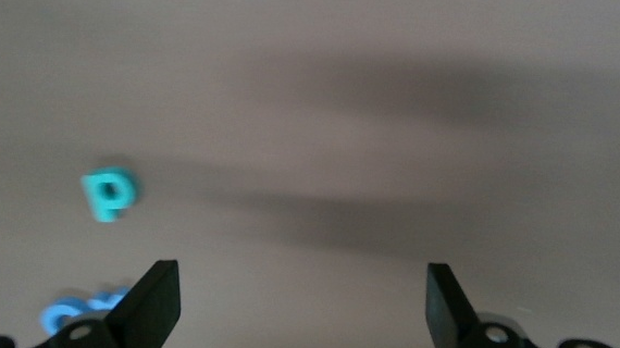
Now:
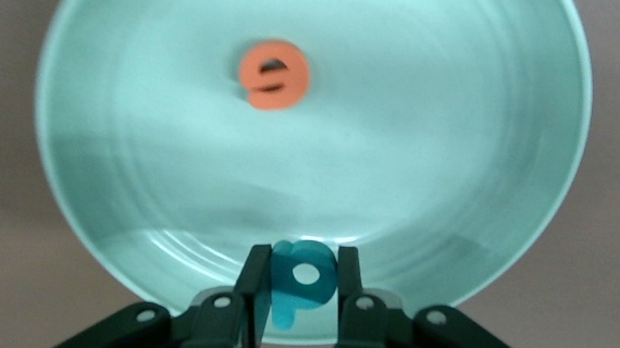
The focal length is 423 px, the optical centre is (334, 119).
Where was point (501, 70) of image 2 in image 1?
out of view
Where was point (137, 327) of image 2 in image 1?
on the gripper
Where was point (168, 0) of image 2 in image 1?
out of view
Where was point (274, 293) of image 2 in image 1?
moved
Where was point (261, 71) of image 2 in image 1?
out of view
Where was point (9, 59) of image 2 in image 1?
out of view
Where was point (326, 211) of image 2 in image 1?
out of view
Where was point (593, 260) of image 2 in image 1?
out of view
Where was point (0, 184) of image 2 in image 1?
[616, 264]
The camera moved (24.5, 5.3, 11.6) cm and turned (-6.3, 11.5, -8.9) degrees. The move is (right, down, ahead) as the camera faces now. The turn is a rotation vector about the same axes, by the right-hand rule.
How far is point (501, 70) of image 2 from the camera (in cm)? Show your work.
Same point in image 1: out of view, so can't triangulate
Depth by eye: about 16.5 cm
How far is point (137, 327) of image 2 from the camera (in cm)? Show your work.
Same point in image 1: it moves with the camera, so can't triangulate
Depth by eye: about 10.5 cm
